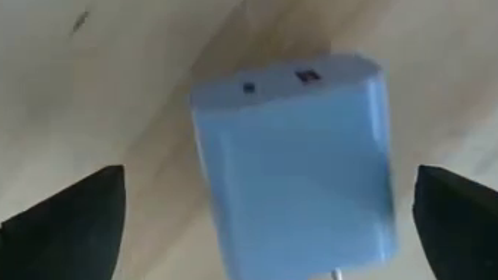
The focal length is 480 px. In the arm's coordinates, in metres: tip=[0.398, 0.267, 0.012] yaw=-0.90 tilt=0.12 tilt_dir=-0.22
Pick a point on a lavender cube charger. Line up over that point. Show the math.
Lavender cube charger: at (299, 170)
Where the gripper would land: (281, 193)
Gap right in the image ≈ 0.003 m
Gap up in the image ≈ 0.008 m
Image right, in the arm's axes = (cos(yaw), sin(yaw)) = (cos(-0.90), sin(-0.90)) = (0.622, -0.783)
Image up, in the arm's axes = (-sin(yaw), cos(yaw)) = (0.783, 0.622)
Move = gap right × image right + gap up × image up = 0.003 × (0.622, -0.783) + 0.008 × (0.783, 0.622) = (0.008, 0.003) m
Target = tip + move = (0.398, 0.267) + (0.008, 0.003) = (0.406, 0.270) m
Distance to move = √(0.008² + 0.003²) = 0.009 m
Lined up before the move (within 0.02 m)? 0.009 < 0.02, so yes
